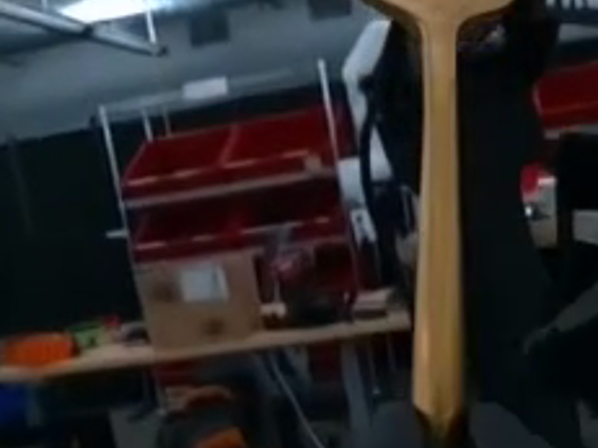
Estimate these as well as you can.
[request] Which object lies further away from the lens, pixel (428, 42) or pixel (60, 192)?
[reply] The more distant is pixel (60, 192).
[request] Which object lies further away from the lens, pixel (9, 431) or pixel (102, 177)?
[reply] The more distant is pixel (102, 177).
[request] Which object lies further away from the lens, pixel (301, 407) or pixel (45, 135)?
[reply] The more distant is pixel (45, 135).
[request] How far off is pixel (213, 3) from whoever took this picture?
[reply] 4.95m or so.
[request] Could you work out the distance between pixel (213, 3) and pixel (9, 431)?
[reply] Somewhere around 2.82m.
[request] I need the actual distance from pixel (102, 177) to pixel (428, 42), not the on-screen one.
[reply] Approximately 4.71m.
